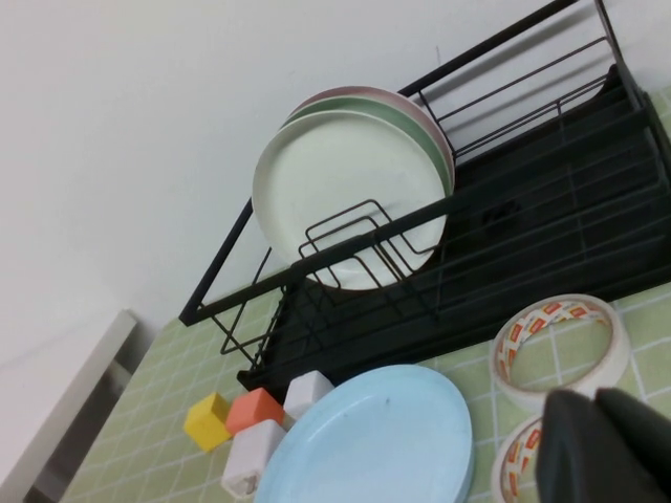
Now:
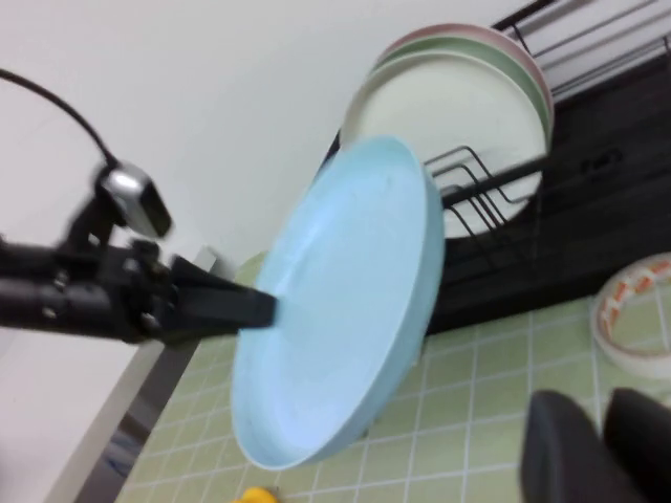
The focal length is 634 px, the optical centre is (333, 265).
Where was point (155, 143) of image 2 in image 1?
[73, 204]
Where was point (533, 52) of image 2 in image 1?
[437, 116]
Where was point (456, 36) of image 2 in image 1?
[358, 95]
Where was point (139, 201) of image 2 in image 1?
moved
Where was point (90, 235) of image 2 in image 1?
moved
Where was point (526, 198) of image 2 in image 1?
[433, 249]
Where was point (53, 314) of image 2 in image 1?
moved
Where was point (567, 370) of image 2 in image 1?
[469, 412]
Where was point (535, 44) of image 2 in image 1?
[439, 109]
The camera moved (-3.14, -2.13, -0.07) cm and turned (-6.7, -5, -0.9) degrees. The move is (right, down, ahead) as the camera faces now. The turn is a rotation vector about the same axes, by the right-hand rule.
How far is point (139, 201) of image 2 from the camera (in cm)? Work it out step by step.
Same point in image 1: it moved, so can't triangulate
Depth by eye ~ 43.2 cm
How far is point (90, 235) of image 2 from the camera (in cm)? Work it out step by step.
Same point in image 1: it moved, so can't triangulate
Depth by eye ~ 41.7 cm
